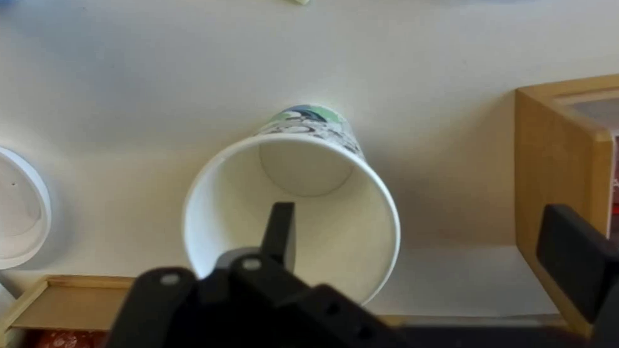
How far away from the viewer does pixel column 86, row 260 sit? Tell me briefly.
Around 33.8 cm.

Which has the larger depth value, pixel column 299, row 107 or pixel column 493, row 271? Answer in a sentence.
I'd go with pixel column 493, row 271.

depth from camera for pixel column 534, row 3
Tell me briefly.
Maybe 25.3 cm.

